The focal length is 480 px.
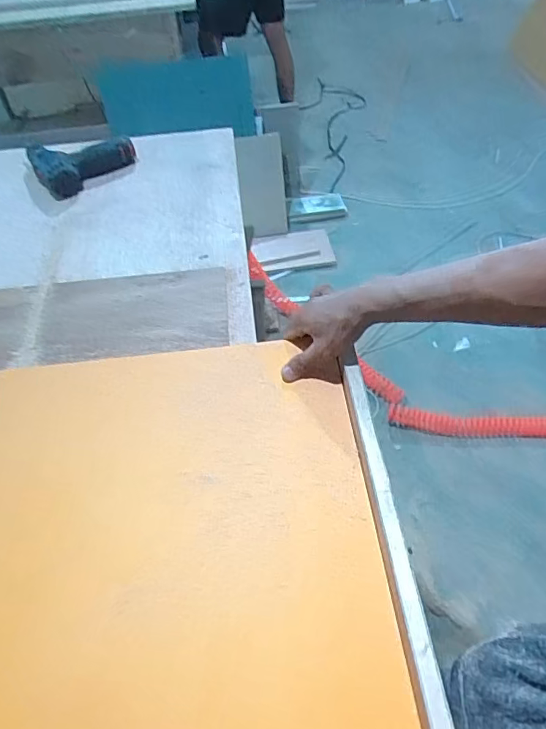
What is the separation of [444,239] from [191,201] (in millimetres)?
1442

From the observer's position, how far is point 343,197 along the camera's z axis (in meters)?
2.159

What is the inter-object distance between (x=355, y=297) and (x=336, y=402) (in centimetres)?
12.7

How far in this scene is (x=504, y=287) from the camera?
42.1cm

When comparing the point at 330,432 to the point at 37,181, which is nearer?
the point at 330,432

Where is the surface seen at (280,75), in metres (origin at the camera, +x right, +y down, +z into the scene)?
(0.036, -1.486, 2.467)

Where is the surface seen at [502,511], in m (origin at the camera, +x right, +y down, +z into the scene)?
(0.625, 0.401, 1.313)

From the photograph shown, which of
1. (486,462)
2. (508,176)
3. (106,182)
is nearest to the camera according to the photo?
(106,182)

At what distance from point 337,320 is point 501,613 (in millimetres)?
1029

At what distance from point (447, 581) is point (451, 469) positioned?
0.310 m

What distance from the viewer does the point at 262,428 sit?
55.0 centimetres

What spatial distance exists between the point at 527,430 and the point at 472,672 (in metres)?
1.184

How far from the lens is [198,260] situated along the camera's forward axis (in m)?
0.779

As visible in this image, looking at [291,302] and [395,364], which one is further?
[291,302]

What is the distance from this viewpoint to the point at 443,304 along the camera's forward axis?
1.516 feet

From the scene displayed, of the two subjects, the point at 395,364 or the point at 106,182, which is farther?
the point at 395,364

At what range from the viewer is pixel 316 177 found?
2230mm

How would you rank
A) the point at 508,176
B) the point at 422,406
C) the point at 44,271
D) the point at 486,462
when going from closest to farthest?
1. the point at 44,271
2. the point at 486,462
3. the point at 422,406
4. the point at 508,176

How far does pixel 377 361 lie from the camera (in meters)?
1.484

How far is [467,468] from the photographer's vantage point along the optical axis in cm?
139.4

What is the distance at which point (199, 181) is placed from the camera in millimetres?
903

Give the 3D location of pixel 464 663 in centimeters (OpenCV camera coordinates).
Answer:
(17.3, 26.9, 43.5)

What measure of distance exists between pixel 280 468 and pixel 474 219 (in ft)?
6.297
